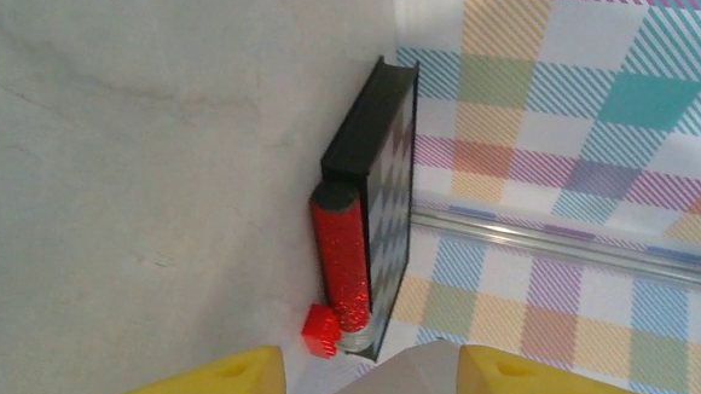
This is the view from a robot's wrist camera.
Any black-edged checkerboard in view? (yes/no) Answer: Yes.
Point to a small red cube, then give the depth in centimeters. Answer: (320, 329), 44.4 centimeters
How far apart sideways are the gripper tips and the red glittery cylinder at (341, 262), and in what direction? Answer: Left 2.3 centimeters.
